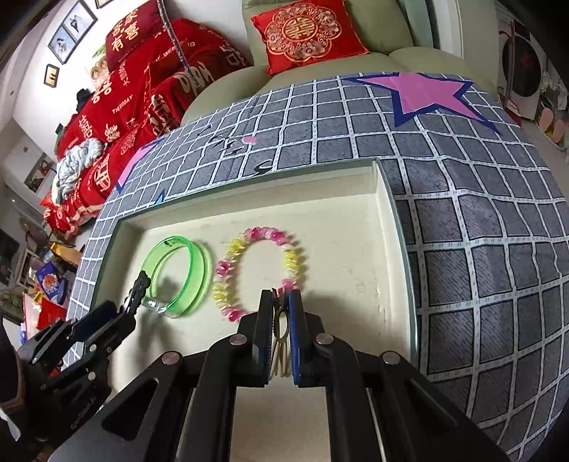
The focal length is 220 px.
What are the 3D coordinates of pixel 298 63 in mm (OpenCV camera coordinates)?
(75, -674, 616)

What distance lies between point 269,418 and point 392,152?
0.750 ft

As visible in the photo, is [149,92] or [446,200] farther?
[149,92]

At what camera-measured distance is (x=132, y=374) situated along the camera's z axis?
5.92 inches

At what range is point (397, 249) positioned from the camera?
106 millimetres

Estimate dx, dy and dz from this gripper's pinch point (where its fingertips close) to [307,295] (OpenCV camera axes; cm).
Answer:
(1.7, -0.3, 0.6)

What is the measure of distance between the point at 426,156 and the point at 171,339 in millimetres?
272

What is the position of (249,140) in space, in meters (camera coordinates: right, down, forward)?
(-0.036, -0.126, 0.248)

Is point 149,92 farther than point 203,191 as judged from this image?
Yes

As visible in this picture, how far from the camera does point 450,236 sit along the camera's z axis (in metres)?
0.118

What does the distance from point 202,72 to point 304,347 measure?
1.180 m

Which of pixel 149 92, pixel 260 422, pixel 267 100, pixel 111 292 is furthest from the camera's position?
pixel 149 92

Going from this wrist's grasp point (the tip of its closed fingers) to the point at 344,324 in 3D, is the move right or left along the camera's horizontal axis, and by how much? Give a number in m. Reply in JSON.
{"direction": "right", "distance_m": 0.038}

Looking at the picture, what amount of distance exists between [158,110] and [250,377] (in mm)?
977

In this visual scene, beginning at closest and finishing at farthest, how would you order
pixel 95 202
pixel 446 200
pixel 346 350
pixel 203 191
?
pixel 346 350 < pixel 446 200 < pixel 203 191 < pixel 95 202

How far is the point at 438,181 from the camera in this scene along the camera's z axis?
138 mm

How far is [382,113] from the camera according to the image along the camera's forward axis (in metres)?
0.197

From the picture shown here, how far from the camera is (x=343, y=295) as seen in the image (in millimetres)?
128

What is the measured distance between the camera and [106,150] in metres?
1.270

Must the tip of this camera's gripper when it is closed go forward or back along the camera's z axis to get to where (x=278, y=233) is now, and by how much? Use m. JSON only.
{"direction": "forward", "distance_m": 0.030}

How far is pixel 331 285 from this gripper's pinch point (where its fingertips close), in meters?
0.034

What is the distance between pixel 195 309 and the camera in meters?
0.159

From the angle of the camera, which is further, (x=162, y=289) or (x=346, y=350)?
(x=162, y=289)

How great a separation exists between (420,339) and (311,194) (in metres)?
0.127

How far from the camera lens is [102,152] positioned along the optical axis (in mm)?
1270

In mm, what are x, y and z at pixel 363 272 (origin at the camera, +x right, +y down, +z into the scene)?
(54, 19, 131)

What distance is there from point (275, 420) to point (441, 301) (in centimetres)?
12.6
